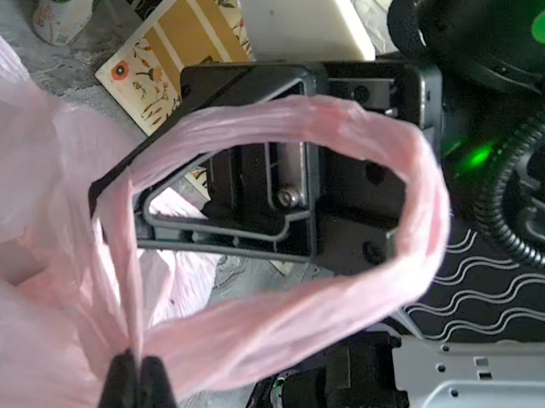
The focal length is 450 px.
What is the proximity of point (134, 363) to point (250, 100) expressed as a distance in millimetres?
86

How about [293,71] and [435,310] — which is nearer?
[293,71]

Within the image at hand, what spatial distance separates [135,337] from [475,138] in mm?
178

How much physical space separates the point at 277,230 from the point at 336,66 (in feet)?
0.20

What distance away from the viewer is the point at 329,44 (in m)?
0.17

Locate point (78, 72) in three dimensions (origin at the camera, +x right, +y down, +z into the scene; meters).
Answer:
(-0.248, -0.157, 0.522)

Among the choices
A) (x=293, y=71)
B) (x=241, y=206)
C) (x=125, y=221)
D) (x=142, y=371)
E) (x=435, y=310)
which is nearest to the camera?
(x=142, y=371)

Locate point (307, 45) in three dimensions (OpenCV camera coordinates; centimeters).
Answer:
(1.3, -5.8, 17.7)

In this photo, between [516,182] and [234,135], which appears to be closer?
[234,135]

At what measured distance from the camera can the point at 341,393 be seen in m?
0.47

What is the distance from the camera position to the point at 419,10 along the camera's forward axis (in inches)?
8.19

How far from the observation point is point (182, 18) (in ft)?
1.56

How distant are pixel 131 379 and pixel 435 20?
0.593 feet

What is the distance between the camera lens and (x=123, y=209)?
0.12m

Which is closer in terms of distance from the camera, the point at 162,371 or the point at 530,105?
the point at 162,371

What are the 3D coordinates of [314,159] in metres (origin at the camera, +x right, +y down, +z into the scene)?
(0.013, -0.016, 0.170)

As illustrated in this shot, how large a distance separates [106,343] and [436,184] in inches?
3.21

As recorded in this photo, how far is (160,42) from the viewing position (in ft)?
1.64

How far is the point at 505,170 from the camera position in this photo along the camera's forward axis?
0.22 m

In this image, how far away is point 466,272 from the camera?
75.8 cm

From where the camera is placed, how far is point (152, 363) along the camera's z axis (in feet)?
0.29

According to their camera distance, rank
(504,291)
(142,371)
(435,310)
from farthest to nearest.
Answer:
(435,310) > (504,291) > (142,371)

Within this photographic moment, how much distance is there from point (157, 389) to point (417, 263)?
0.193 feet
